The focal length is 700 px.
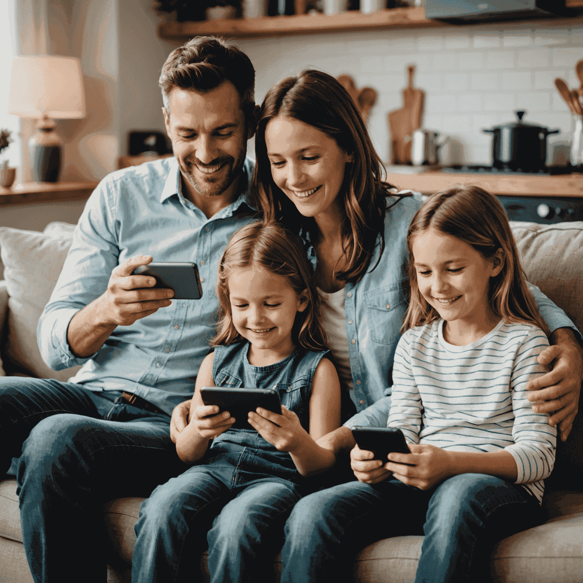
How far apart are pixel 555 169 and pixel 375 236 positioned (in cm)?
199

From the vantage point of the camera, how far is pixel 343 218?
1.78m

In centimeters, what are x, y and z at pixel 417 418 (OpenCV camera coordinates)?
(27, 28, 151)

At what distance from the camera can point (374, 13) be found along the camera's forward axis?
3.75 meters

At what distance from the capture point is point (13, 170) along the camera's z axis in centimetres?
349

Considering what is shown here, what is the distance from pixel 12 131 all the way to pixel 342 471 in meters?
2.98

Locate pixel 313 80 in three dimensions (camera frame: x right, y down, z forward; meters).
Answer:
(0.05, -0.50, 1.65)

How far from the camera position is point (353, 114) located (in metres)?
1.71

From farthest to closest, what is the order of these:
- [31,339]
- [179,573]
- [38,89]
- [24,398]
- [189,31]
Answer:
[189,31] > [38,89] > [31,339] > [24,398] > [179,573]

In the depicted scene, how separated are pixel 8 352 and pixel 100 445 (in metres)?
0.90

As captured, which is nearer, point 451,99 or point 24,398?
point 24,398

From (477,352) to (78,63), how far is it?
124 inches

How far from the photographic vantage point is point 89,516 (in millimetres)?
1453

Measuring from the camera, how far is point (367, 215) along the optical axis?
1736 millimetres

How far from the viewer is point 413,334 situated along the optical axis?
158cm

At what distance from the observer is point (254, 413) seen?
134cm

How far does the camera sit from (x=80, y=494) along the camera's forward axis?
4.70ft

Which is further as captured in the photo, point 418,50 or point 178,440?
point 418,50

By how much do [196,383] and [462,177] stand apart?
2164 millimetres

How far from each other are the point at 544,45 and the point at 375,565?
3264 millimetres

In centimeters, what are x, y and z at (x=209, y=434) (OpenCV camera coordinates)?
(-17, 29, 141)

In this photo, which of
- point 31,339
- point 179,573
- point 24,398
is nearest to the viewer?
point 179,573

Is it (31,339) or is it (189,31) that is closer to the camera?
(31,339)
